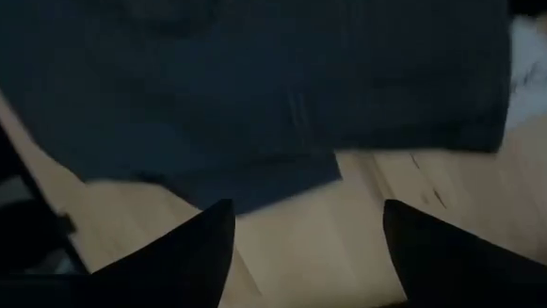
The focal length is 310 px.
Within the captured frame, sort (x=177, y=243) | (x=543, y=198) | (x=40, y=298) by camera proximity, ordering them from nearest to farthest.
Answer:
(x=40, y=298) → (x=177, y=243) → (x=543, y=198)

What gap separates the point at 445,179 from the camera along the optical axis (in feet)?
0.685

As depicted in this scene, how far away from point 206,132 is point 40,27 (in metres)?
0.191

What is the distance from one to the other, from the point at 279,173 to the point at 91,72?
0.194 metres

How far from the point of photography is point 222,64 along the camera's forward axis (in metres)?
0.232

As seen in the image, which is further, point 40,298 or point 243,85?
point 243,85

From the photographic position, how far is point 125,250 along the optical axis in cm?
33.1

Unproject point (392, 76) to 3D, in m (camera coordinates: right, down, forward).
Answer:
(0.079, -0.051, 0.199)

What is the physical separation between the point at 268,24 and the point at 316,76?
0.050 meters

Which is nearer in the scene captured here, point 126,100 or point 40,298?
point 40,298

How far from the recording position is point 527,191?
19.4 cm

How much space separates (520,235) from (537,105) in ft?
0.289

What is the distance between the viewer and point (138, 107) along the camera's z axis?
0.269m

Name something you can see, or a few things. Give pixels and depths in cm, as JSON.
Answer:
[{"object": "grey cloth", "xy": [263, 82], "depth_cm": 22.5}]

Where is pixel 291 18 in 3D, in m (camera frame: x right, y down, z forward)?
(0.012, -0.093, 0.209)

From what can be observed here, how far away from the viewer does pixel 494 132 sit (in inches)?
7.45

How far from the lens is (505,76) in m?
0.180

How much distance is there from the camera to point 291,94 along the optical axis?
0.222 meters
